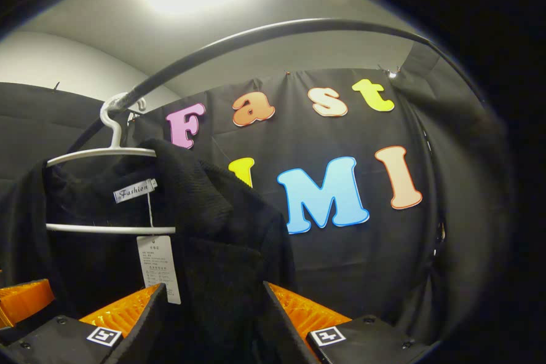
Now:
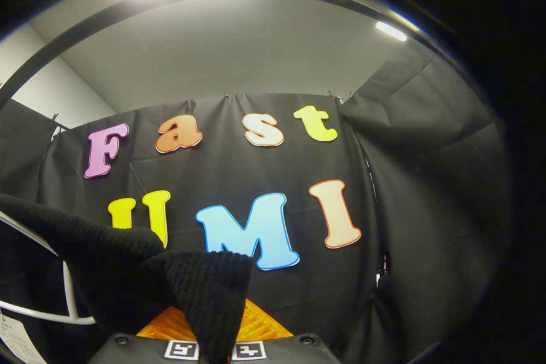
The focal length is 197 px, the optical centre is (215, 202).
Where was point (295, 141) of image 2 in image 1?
[358, 111]
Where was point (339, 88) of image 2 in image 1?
[387, 62]
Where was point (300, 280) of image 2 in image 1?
[369, 237]
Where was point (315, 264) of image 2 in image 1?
[383, 221]
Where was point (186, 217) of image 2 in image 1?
[269, 180]
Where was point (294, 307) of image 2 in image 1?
[362, 264]
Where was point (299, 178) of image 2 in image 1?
[365, 144]
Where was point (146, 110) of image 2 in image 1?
[215, 90]
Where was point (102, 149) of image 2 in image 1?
[182, 127]
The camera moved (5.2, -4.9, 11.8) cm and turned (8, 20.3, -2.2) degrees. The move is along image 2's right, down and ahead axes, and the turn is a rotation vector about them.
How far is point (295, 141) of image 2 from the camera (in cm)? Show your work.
Match in image 1: (358, 111)
Lens distortion: too large to triangulate
Estimated depth ≈ 81.1 cm
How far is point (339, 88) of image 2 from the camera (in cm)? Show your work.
Match in image 1: (387, 62)
Lens distortion: too large to triangulate
Estimated depth ≈ 187.4 cm
